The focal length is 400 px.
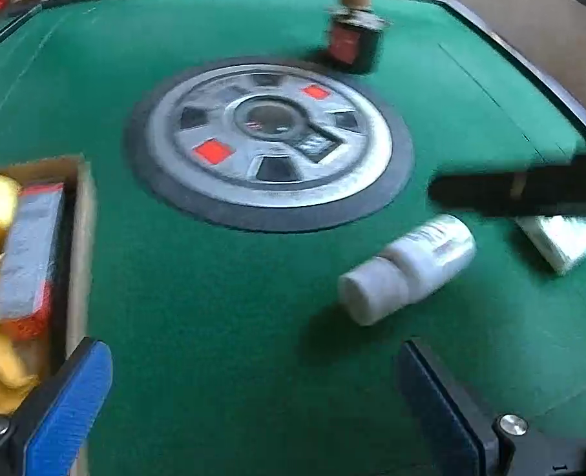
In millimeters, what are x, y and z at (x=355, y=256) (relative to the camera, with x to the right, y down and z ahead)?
(37, 11, 233)

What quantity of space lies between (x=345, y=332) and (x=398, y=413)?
0.051m

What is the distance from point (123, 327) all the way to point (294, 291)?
0.093m

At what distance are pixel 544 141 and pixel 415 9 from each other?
357mm

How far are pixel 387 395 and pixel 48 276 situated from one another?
0.178m

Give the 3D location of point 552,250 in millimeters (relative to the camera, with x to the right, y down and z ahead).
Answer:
(187, 9, 240)

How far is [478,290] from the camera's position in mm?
228

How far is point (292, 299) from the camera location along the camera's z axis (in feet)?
0.691

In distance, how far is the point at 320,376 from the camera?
7.29 inches

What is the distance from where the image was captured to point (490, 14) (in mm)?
1252

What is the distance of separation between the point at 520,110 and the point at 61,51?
0.543m

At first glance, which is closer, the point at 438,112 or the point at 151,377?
the point at 151,377

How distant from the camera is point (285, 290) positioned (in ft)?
0.699

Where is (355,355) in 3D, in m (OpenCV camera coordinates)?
(0.032, 0.059, 0.194)

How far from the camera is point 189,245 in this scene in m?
0.225

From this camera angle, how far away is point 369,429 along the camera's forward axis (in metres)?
0.170

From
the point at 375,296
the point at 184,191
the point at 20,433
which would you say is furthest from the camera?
the point at 184,191

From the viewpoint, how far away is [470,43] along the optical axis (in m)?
0.507

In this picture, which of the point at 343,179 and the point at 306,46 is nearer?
the point at 343,179

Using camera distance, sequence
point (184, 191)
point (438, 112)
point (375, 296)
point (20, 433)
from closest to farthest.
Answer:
1. point (20, 433)
2. point (375, 296)
3. point (184, 191)
4. point (438, 112)

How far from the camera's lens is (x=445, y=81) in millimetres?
401

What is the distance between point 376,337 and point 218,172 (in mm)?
148
